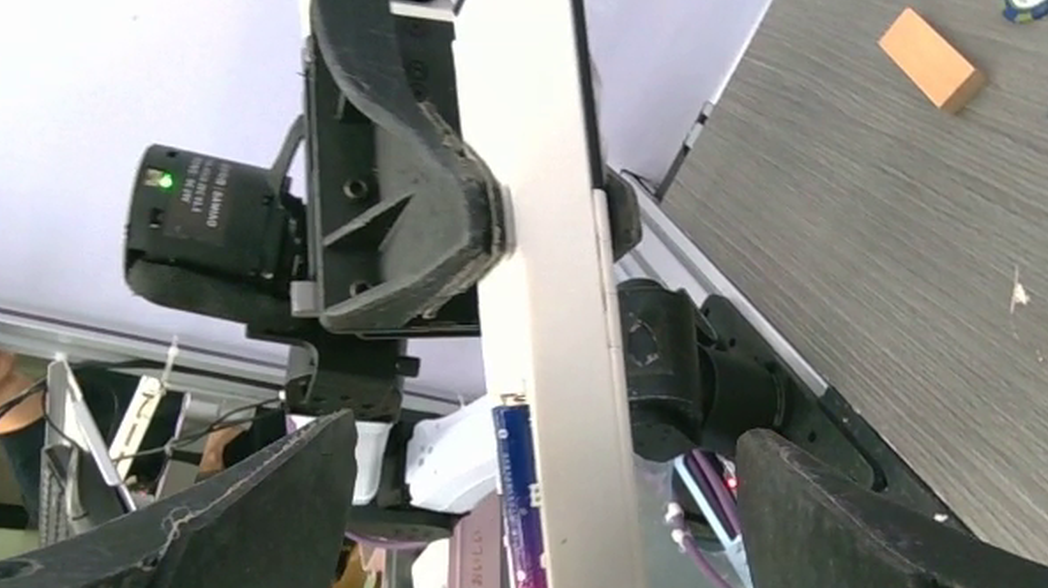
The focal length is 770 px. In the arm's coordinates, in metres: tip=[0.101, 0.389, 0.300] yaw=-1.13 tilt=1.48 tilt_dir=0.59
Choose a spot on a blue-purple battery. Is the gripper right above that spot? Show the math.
Blue-purple battery: at (513, 415)
Spot straight below the gripper: (557, 445)
Gap right in the image ≈ -0.009 m
Gap up in the image ≈ 0.009 m
Image right, in the arm's axes = (cos(yaw), sin(yaw)) = (cos(-1.13), sin(-1.13)) = (0.427, -0.904)
Image up, in the arm's axes = (-sin(yaw), cos(yaw)) = (0.904, 0.427)
Move = gap right × image right + gap up × image up = -0.009 × (0.427, -0.904) + 0.009 × (0.904, 0.427) = (0.004, 0.012) m
Goal = tip + move = (0.101, 0.389) + (0.004, 0.012) = (0.105, 0.401) m
Distance to move = √(0.004² + 0.012²) = 0.013 m
Lined up (within 0.02 m)? 0.013 < 0.02, so yes
